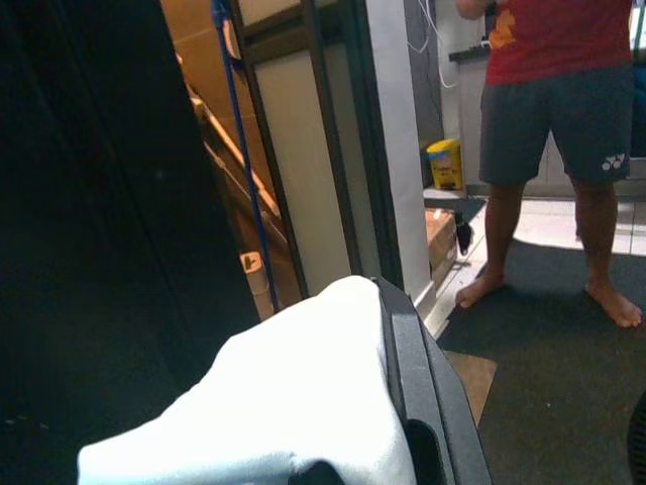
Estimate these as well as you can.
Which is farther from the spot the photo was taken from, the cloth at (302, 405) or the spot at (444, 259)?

the spot at (444, 259)

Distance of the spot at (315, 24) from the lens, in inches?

roughly 35.1 in

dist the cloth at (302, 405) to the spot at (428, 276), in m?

roughly 1.386 m

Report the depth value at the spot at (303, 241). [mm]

roughly 1231 mm

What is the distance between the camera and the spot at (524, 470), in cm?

roughly 88.4 cm

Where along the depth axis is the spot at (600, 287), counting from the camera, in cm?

roughly 125.3 cm

